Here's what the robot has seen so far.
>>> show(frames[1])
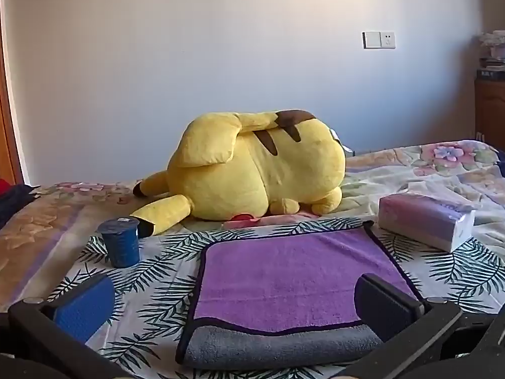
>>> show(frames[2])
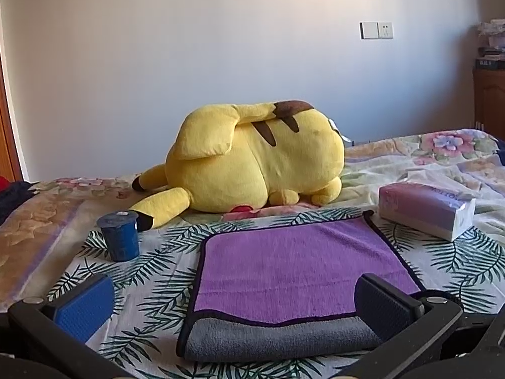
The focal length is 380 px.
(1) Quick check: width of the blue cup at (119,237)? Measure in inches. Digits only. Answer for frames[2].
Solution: 2.3
